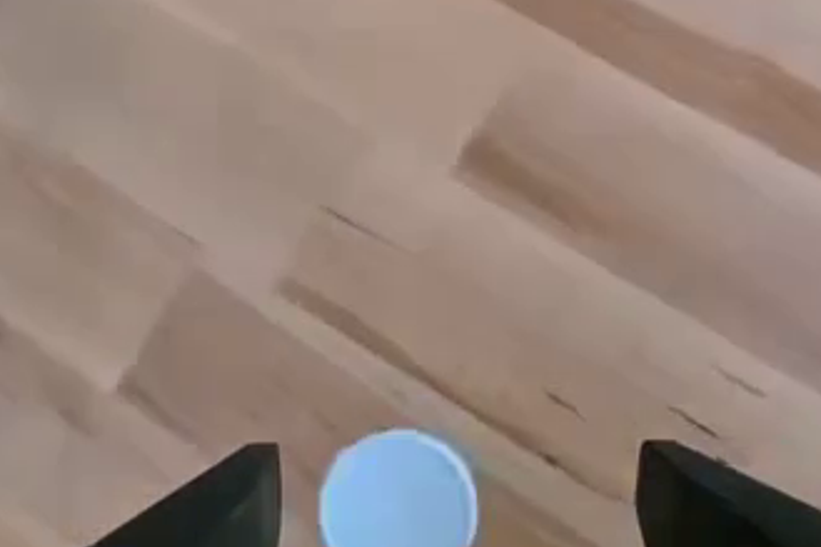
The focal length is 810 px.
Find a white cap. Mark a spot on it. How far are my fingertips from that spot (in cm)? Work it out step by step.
Where the fingertips would meet: pixel (471, 474), depth ≈ 10.9 cm
White cap: pixel (395, 488), depth ≈ 12.9 cm
Forward = object depth − fingertip depth = 12.9 − 10.9 = 2.0 cm
Right of the fingertips ≈ -1.0 cm
Down from the fingertips ≈ 0.6 cm
Distance = √(forward² + right² + down²) = √(2.0² + (-1.0)² + 0.6²) = 2.3 cm
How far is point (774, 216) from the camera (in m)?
0.184
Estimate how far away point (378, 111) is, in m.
0.199
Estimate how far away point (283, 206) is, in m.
0.201
